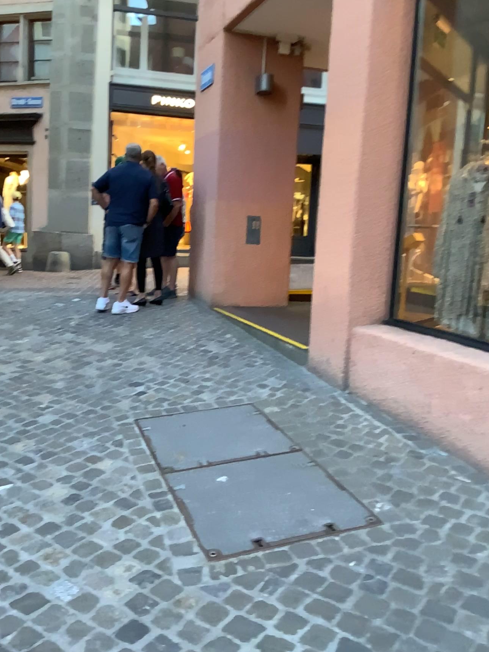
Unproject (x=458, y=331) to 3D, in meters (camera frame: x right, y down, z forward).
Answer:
(1.30, 0.04, 3.67)

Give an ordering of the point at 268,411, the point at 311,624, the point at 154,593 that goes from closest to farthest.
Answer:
the point at 311,624 < the point at 154,593 < the point at 268,411

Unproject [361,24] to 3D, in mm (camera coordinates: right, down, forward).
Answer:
(738, -1887, 3722)

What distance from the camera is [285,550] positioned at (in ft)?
7.12

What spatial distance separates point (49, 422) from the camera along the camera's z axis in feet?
10.9

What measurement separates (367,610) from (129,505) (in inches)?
41.4

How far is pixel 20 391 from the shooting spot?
381 cm

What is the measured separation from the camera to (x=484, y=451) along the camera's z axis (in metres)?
2.76

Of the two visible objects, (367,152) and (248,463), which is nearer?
(248,463)

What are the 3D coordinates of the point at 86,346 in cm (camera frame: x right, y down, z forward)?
(-126, 16, 479)

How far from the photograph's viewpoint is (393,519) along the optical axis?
2.37 m

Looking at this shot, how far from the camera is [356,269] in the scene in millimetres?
3861

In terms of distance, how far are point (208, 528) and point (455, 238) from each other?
239 cm

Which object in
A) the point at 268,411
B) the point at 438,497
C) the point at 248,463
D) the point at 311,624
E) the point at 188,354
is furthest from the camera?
the point at 188,354

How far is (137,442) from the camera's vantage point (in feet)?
10.1

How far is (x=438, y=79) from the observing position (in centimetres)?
369

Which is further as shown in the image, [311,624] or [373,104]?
[373,104]

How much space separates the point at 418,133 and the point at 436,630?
2.89 metres

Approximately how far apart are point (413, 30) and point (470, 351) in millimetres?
1983

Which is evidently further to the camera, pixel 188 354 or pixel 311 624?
pixel 188 354

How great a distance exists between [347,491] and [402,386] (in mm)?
990

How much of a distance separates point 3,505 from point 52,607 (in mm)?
726

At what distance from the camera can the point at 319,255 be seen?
4.08 meters
